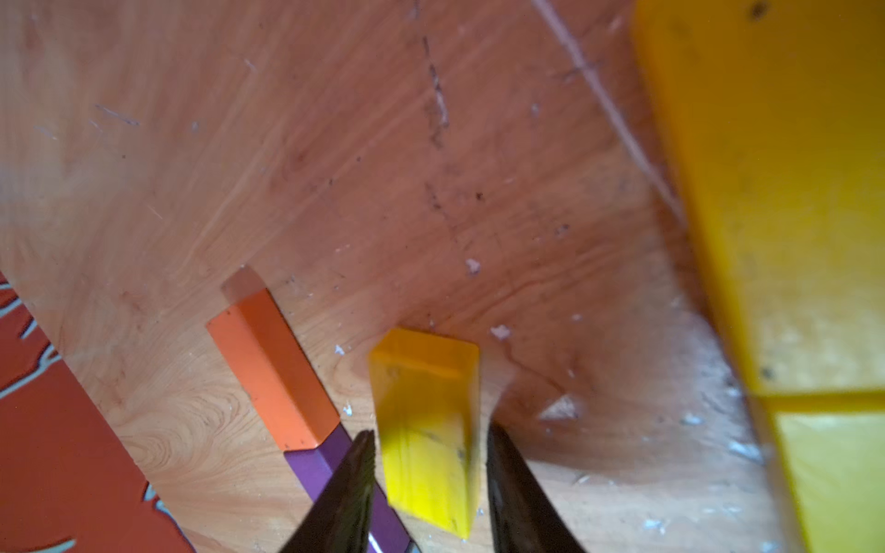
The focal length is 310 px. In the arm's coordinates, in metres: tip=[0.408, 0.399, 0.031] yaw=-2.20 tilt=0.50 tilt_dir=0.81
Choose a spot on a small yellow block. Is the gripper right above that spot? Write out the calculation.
Small yellow block: pixel (427, 420)
Spot straight below the gripper: (436, 446)
Offset right in the picture: about 0.001 m
Offset up in the picture: about 0.017 m
Picture right, in the arm's axes = (cos(yaw), sin(yaw)) = (cos(-2.20), sin(-2.20)) = (-0.589, -0.808)
Picture up, in the arm's axes = (-sin(yaw), cos(yaw)) = (0.808, -0.589)
Move = offset right * picture right + offset up * picture up = 0.001 * (-0.589, -0.808) + 0.017 * (0.808, -0.589) = (0.013, -0.011) m
New position = tip + move = (0.408, 0.399) + (0.013, -0.011) = (0.421, 0.388) m
Length of the move = sqrt(0.013^2 + (-0.011)^2) = 0.017 m
Lined up (within 0.02 m)? 0.017 < 0.02, so yes
